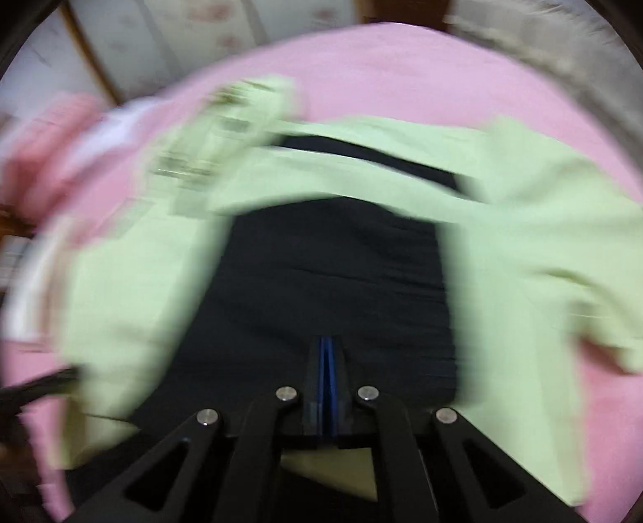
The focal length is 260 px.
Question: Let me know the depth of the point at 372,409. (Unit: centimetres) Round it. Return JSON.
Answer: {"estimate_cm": 6}

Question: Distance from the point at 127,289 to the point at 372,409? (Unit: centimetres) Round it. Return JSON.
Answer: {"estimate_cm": 26}

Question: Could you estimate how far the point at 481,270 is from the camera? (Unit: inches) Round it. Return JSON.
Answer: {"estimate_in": 6}

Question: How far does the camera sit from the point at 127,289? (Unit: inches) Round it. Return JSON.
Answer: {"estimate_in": 8}

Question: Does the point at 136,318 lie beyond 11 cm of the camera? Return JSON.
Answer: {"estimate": true}

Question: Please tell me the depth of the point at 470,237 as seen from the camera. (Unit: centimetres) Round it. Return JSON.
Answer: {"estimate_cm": 15}

